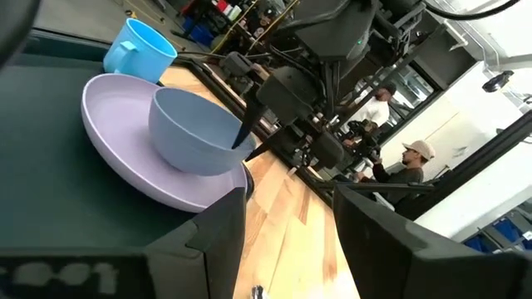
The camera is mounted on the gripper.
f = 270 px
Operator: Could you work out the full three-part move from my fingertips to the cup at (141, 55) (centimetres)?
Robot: left by 19.6 cm, then up by 5.6 cm, then forward by 31.7 cm
